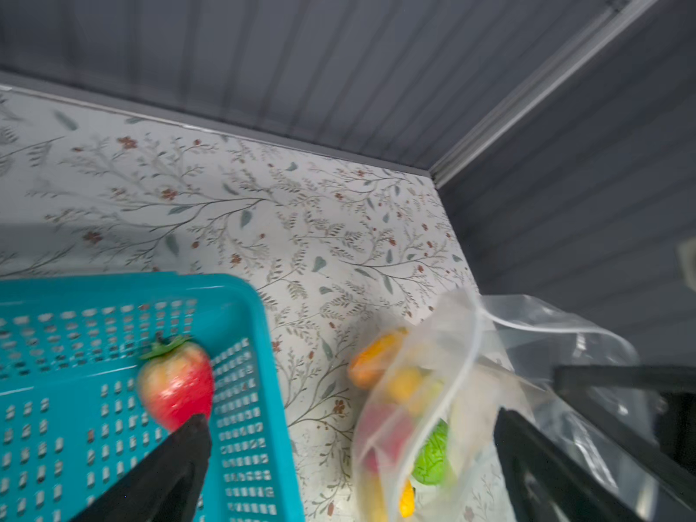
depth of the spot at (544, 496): 7.3 centimeters
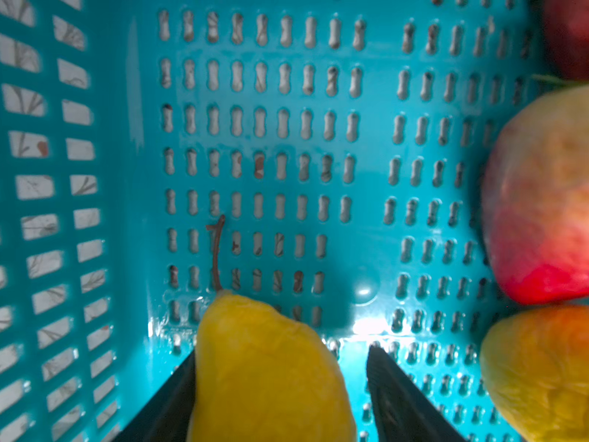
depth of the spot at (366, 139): 9.9 centimeters
